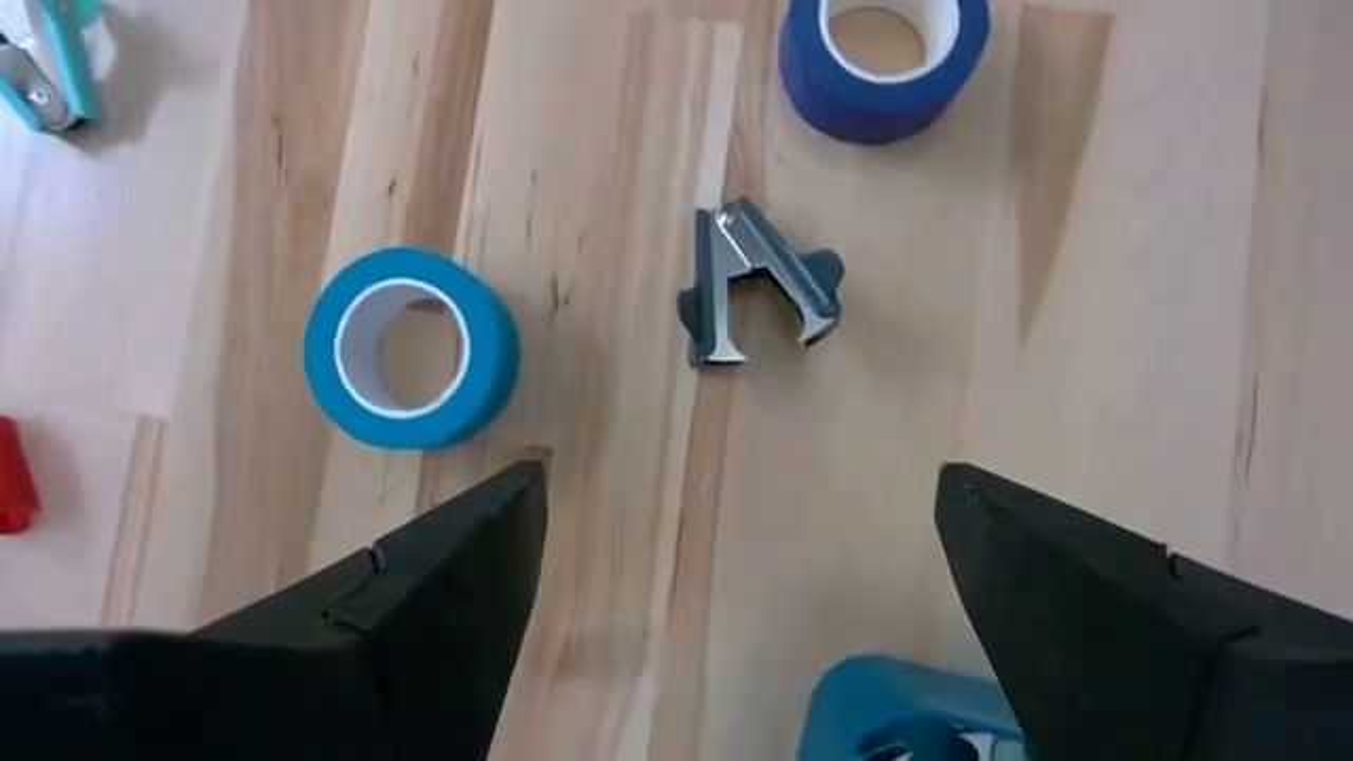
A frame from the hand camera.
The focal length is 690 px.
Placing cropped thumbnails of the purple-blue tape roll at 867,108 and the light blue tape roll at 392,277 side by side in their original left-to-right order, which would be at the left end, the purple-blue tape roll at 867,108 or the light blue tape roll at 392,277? the light blue tape roll
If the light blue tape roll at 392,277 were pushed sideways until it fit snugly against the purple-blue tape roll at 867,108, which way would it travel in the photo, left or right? right
